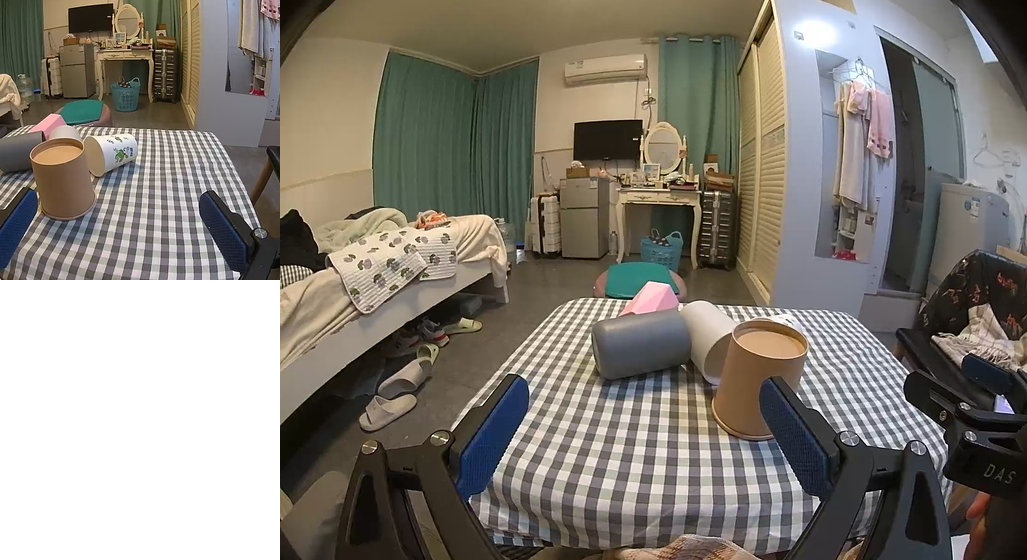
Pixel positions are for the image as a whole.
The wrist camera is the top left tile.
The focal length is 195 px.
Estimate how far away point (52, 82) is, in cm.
280.0
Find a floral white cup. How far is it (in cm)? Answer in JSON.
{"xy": [113, 154], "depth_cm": 31.6}
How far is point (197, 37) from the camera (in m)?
1.468
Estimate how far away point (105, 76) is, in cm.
280.2
